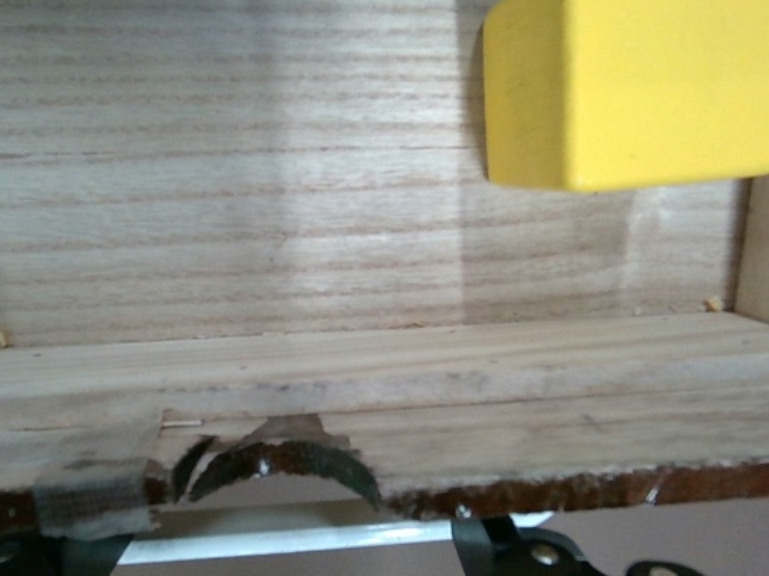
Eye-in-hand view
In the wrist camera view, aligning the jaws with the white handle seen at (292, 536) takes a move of 0.1 centimeters to the right and 0.9 centimeters down.
